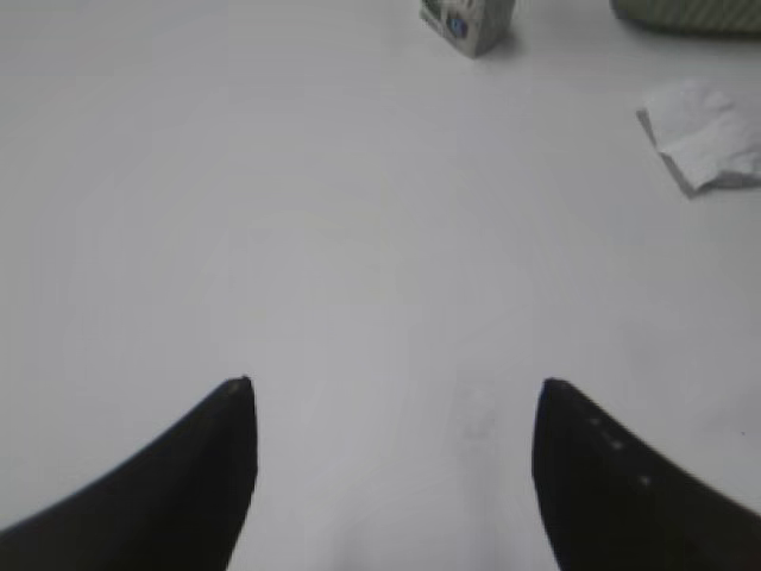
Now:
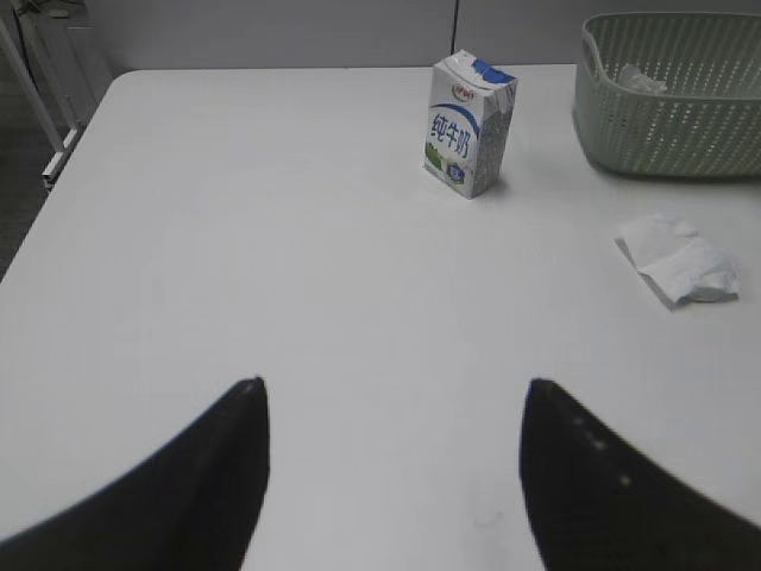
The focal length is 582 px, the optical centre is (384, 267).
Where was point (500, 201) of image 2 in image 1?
[509, 62]
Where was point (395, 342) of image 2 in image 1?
[384, 233]
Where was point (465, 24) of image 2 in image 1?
out of view
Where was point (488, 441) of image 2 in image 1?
[481, 344]
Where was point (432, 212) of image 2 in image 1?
[428, 75]
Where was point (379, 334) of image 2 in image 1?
[367, 225]
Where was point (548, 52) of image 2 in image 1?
out of view
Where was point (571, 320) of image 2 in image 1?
[579, 209]
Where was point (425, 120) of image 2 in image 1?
out of view
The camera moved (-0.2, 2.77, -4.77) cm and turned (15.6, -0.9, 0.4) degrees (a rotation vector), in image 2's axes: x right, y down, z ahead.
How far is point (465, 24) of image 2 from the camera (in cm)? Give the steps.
Match in image 1: out of view, so can't triangulate
Depth ~ 64.9 cm
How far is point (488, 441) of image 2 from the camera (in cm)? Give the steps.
Match in image 1: (481, 344)
Lens distortion: small
Without the rotation = (481, 344) rotated by (-15.6, 0.9, -0.4) degrees = (500, 515)
Parallax in y = 515 - 441 = 74 px
Pixels from centre = 515 - 267 = 248 px
Depth = (focal length * move down - pixels from centre * move ahead) / parallax = (582 * 2.77 - 248 * (-4.77)) / 74 = (1612.14 - (-1182.96)) / 74 = 2795.1 / 74 = 37.8 cm
